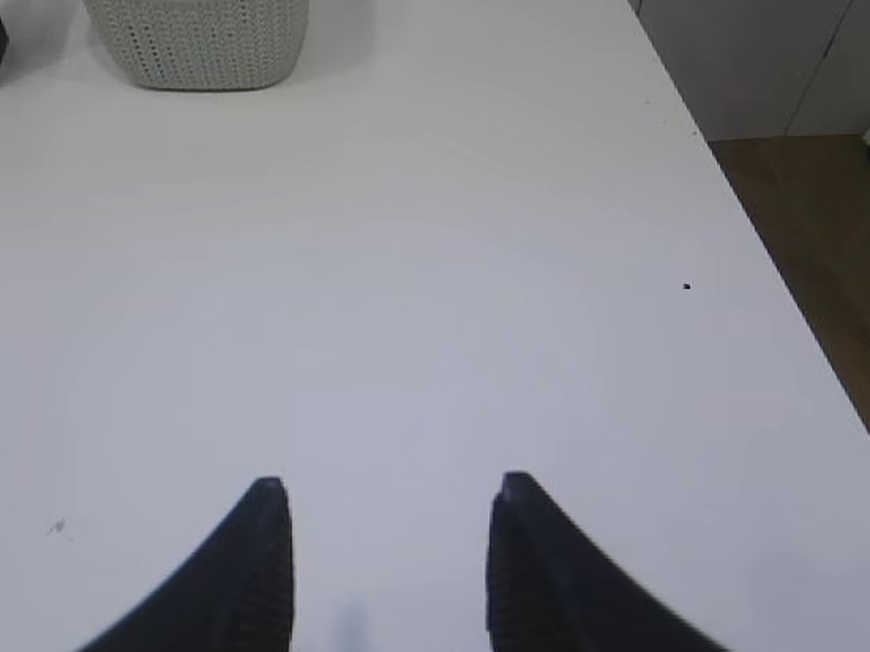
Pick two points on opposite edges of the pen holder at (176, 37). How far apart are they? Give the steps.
True span ≈ 13.5 cm
Edge pixels: (101, 37), (303, 37)
Span in pixels = 303 - 101 = 202 px
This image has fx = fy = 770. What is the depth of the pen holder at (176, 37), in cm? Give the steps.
Depth = focal length × true span / span in pixels = 770 × 13.5 / 202 = 51.5 cm
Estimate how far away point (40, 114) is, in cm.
53.3
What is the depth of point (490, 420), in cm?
38.5
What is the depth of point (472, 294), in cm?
43.7
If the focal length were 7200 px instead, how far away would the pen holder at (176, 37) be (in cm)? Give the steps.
Depth = focal length × true span / span in pixels = 7200 × 13.5 / 202 = 481.2 cm
